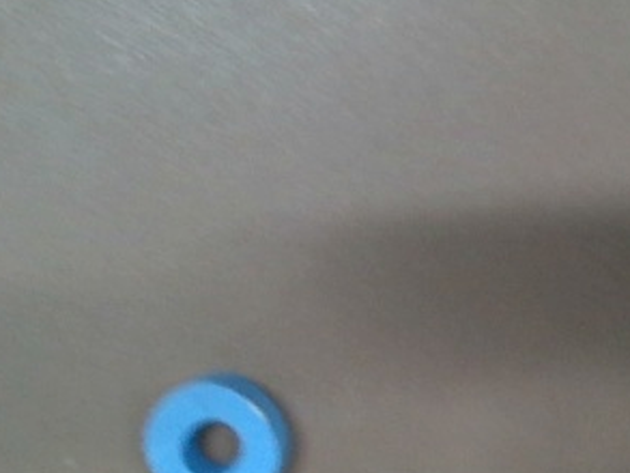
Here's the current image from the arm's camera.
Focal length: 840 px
<question>What distance is the point at (x=588, y=183) from the camera at?</question>
<answer>14.2cm</answer>
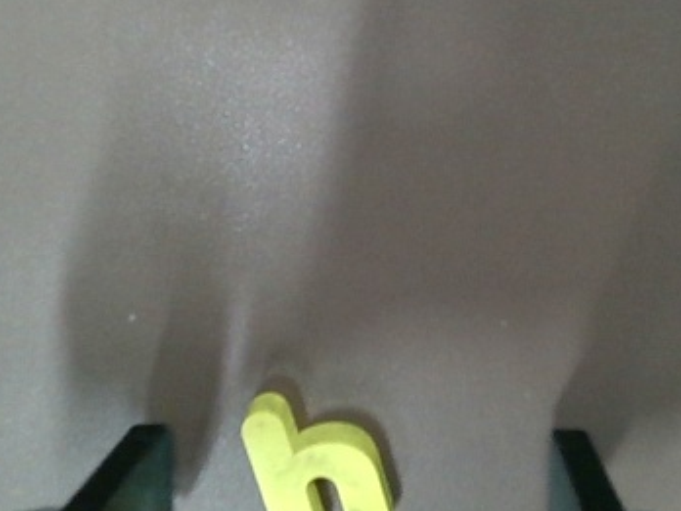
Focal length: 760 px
<question>What distance is the point at (x=501, y=81) from the camera at?</question>
<answer>13.3cm</answer>
